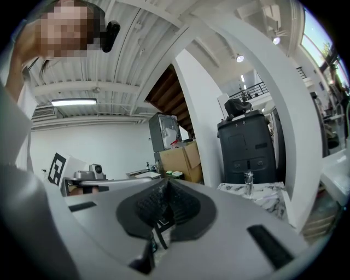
the spot at (190, 88) depth (from camera)	102.5 centimetres
camera range to the spot at (160, 106)	251.4 centimetres
camera range to the spot at (246, 127)	60.8 centimetres
camera-to-spot at (158, 170) distance	123.5 centimetres
camera-to-spot at (157, 63) distance	113.8 centimetres
distance the spot at (246, 127) to the spot at (190, 88)	84.1 centimetres
the spot at (167, 166) camera distance	112.5 centimetres
the spot at (198, 96) z distance from camera	112.2 centimetres
